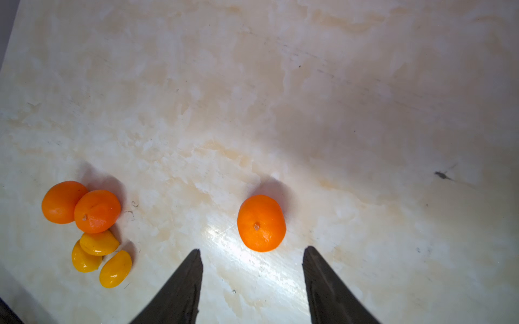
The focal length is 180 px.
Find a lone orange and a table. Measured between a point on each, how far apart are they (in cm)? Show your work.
Lone orange: at (261, 223), depth ≈ 14.7 cm
Table: at (365, 84), depth ≈ 15.5 cm
Offset across the image ≈ 14.0 cm
Depth offset = 15.5 - 14.7 = 0.8 cm
Distance = sqrt(offset across the image^2 + depth offset^2) = sqrt(14.0^2 + 0.8^2) = 14.0 cm
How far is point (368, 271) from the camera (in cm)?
15.5
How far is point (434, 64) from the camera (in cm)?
14.3
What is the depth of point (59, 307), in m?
0.243
